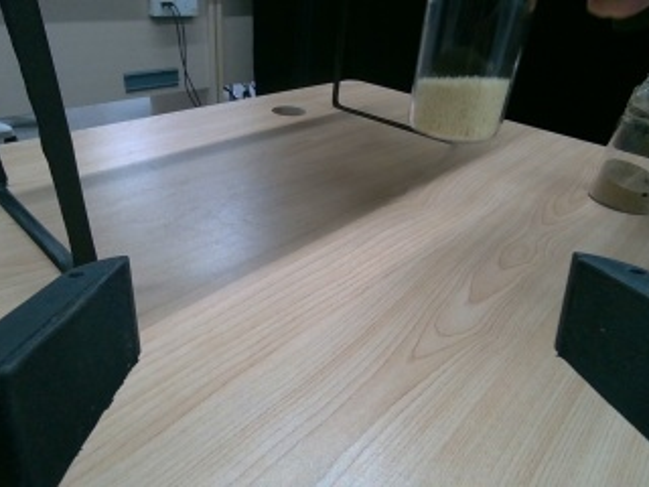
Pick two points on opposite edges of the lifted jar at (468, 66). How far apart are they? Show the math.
Real size ≈ 7.2 cm
Endpoints: (419, 58), (515, 75)
Size in the image = √((515 - 419)² + (75 - 58)²) = 97 px
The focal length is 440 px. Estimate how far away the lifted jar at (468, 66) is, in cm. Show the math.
Depth = focal length × real size / size in the image = 440 × 7.2 / 97 = 32.7 cm
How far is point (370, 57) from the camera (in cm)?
151.1
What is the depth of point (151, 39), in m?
1.64
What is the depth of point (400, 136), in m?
0.69
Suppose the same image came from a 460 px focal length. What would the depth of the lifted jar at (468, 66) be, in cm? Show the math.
Depth = focal length × real size / size in the image = 460 × 7.2 / 97 = 34.1 cm
